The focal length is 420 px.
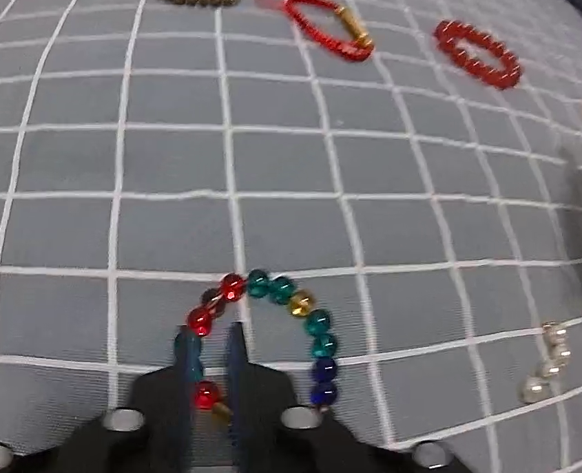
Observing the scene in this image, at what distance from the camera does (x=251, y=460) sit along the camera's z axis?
72mm

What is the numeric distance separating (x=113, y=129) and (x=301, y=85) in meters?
0.103

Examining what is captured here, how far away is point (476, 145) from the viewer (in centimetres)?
23.6

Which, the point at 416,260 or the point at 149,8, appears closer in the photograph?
the point at 416,260

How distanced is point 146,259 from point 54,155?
6.9 centimetres

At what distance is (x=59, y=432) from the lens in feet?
0.384

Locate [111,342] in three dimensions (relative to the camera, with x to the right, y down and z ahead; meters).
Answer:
(-0.063, 0.038, 0.138)

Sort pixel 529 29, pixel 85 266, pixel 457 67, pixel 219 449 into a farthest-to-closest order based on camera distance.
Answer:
pixel 529 29 → pixel 457 67 → pixel 85 266 → pixel 219 449

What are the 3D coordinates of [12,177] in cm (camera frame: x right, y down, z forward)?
(-12.2, -2.7, 15.8)

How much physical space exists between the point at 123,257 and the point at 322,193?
91mm

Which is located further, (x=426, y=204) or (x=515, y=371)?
(x=426, y=204)

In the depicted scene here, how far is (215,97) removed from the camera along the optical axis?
7.97 inches

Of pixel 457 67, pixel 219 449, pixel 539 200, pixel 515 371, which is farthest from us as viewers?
pixel 457 67

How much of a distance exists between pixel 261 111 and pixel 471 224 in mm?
121

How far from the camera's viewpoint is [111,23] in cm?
21.9

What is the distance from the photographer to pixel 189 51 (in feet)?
0.710

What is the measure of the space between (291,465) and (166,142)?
0.500ft

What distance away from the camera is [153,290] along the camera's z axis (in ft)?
0.497

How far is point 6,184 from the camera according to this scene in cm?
15.6

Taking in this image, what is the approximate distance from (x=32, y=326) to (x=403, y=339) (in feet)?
0.477

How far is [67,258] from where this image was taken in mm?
149

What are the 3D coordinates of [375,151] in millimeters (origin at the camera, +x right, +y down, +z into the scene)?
(44, -42, 210)
